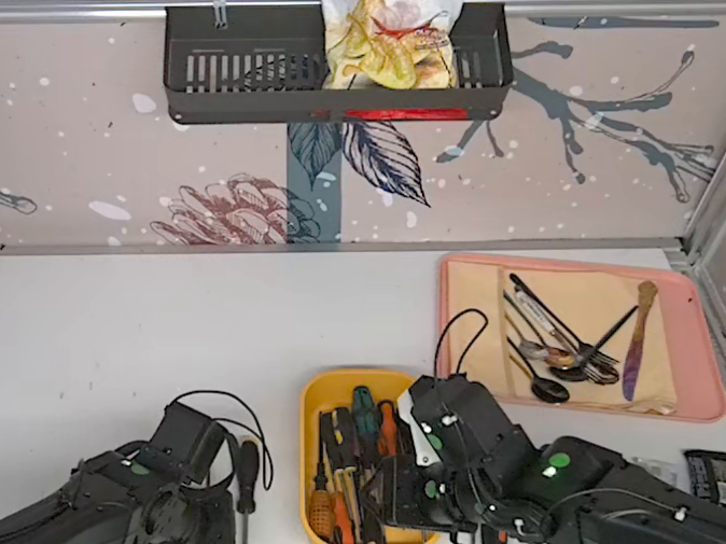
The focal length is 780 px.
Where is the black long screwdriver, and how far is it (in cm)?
(248, 474), 94.9 cm
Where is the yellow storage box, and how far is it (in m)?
(352, 420), 0.996 m
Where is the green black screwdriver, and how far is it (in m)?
(366, 437), 0.980 m
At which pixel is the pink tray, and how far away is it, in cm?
(595, 338), 111.2 cm
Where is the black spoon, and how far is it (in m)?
(545, 390), 1.037 m
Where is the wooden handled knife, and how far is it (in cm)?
(647, 290), 116.5 cm
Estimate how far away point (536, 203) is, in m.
1.237
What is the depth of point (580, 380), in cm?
105.9
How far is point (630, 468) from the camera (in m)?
0.581
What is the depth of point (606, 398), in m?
1.046
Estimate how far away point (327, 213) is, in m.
1.245
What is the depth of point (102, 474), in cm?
64.5
